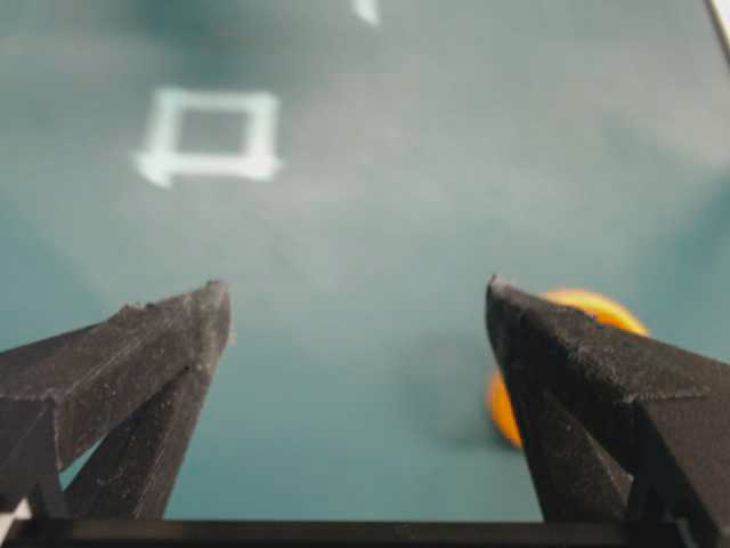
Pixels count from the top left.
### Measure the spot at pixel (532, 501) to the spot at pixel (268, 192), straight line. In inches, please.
roughly 7.2 inches

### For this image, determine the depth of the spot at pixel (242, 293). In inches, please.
roughly 12.7 inches

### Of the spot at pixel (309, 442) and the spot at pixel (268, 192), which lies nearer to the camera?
the spot at pixel (309, 442)

